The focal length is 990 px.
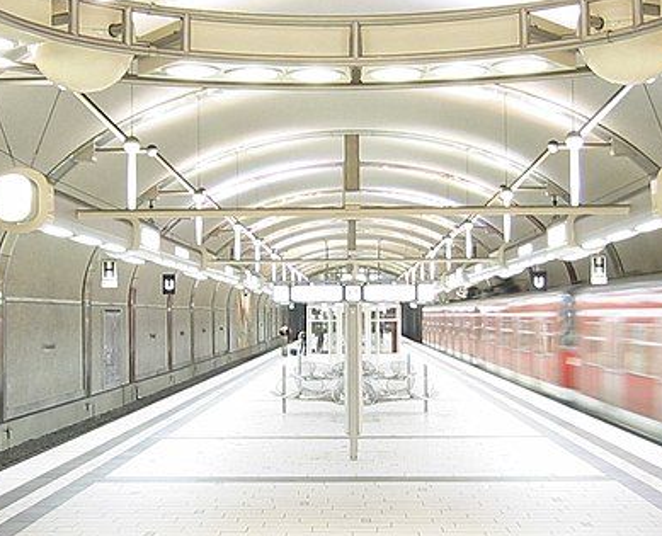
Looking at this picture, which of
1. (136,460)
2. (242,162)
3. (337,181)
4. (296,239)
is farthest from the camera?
(296,239)

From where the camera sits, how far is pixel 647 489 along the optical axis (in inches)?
380

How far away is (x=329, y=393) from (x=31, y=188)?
11.2 meters

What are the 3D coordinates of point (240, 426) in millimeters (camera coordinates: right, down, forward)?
(-1448, 2552, 15811)

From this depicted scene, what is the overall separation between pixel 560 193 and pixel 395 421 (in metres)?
6.64

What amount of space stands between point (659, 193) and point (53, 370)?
11629 millimetres

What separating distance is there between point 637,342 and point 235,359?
2832 cm

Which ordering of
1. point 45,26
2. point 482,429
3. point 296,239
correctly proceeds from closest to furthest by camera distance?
1. point 45,26
2. point 482,429
3. point 296,239

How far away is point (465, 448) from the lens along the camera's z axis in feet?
42.0

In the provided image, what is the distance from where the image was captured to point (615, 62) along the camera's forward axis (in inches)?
194

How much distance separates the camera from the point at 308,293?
116 feet

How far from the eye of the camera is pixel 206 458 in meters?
12.2

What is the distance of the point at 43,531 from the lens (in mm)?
8205

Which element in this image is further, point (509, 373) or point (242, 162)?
point (509, 373)

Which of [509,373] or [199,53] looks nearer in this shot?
[199,53]

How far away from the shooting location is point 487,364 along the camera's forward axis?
30303mm

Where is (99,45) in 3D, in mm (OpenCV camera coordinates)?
(-1094, -1053, 4762)

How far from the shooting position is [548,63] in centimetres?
541

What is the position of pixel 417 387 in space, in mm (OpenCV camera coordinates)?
(2131, 2928, 24007)

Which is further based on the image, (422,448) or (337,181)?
(337,181)

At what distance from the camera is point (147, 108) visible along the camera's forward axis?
1372 centimetres

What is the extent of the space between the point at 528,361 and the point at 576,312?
4909 mm

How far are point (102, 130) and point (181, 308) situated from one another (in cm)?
1546
